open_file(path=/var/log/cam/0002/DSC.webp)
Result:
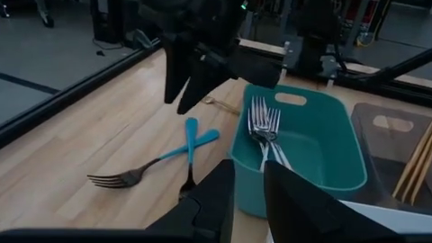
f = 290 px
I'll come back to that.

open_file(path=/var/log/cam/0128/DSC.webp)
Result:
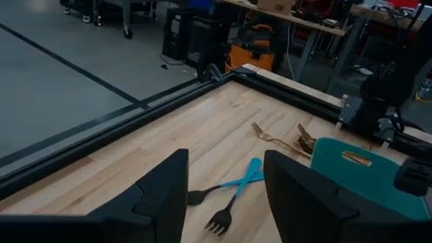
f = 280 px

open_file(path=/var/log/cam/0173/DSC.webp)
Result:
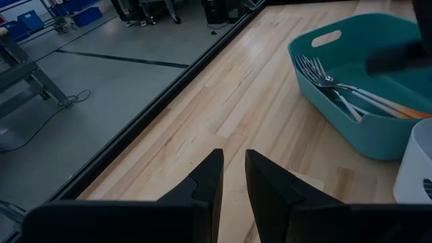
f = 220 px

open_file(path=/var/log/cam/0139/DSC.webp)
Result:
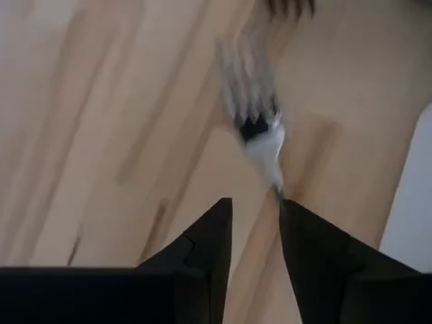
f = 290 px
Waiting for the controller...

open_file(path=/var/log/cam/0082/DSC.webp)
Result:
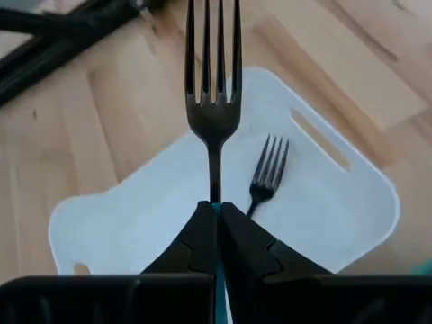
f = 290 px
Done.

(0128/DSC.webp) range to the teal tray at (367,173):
46.9cm
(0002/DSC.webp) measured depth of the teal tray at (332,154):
39.8cm
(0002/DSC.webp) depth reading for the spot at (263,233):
31.3cm
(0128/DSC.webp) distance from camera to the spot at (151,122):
55.0cm
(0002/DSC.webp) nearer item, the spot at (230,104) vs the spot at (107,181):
The spot at (107,181)
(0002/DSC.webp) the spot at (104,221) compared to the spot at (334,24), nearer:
The spot at (104,221)
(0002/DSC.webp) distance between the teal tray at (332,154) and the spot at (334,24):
33.8cm
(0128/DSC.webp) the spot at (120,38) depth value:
347.8cm
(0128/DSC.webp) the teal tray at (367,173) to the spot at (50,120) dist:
190.4cm
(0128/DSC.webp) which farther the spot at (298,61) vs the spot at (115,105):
The spot at (298,61)
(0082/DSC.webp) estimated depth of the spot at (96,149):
32.5cm
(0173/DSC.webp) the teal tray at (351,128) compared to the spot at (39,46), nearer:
The teal tray at (351,128)
